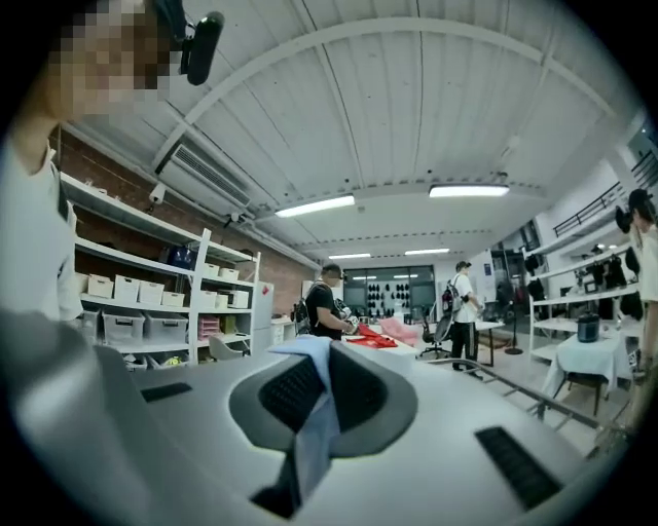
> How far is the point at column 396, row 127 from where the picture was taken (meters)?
It's roughly 1.216m from the lens.
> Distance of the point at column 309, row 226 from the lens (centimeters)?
The depth is 348.7cm.
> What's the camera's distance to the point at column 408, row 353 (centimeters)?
111.4cm from the camera.
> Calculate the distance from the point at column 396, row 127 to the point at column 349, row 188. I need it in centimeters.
It's about 111.3cm.
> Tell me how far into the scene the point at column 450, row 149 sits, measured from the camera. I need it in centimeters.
Roughly 131.3cm.
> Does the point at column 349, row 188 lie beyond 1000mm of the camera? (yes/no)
Yes
